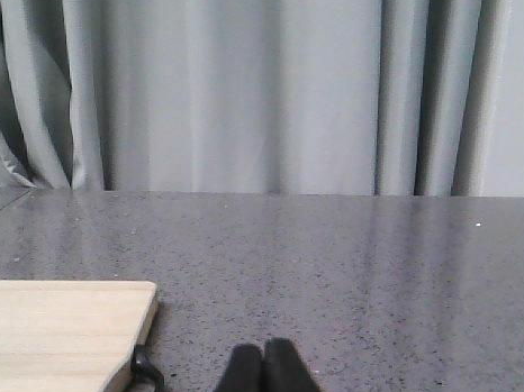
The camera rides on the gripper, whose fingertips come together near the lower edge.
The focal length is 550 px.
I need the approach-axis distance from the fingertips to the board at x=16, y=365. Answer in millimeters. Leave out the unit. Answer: 146
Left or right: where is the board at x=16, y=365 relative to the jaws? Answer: left
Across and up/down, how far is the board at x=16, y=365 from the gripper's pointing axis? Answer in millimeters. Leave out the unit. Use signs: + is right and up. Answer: [-127, -93]
